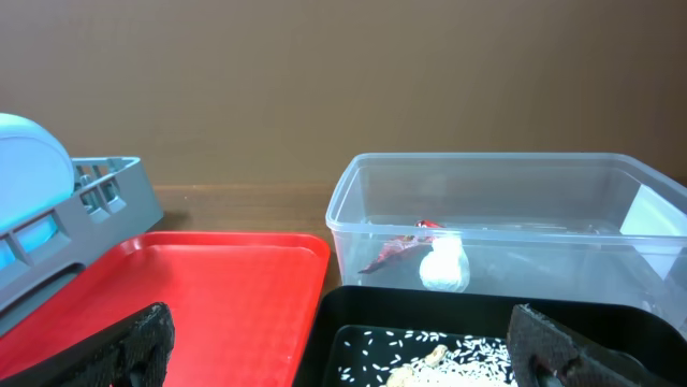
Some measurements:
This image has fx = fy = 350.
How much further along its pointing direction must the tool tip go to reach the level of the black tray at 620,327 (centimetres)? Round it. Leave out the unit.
14
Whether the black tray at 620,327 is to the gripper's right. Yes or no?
Yes.
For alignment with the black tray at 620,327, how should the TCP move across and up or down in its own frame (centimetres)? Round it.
right 23; down 14
